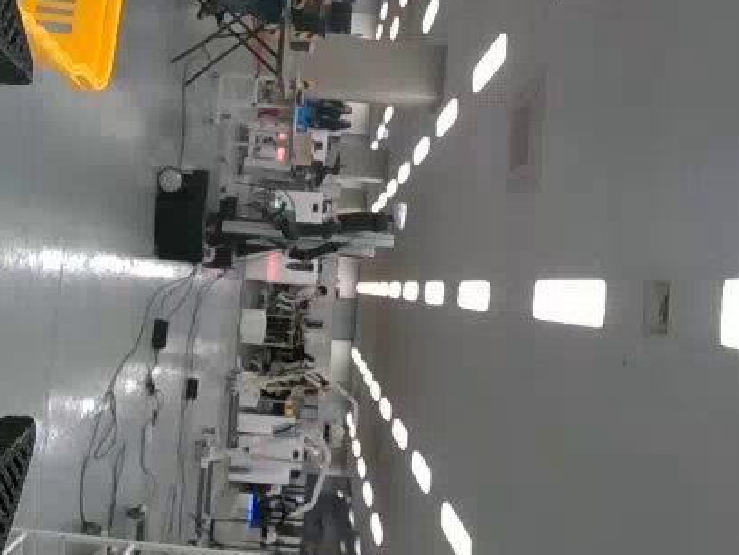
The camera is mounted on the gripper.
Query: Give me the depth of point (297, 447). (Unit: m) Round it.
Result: 7.8 m.
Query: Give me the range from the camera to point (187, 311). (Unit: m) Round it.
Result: 5.7 m.
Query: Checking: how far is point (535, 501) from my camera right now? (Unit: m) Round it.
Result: 5.1 m.
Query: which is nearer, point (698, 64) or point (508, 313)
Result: Point (698, 64).
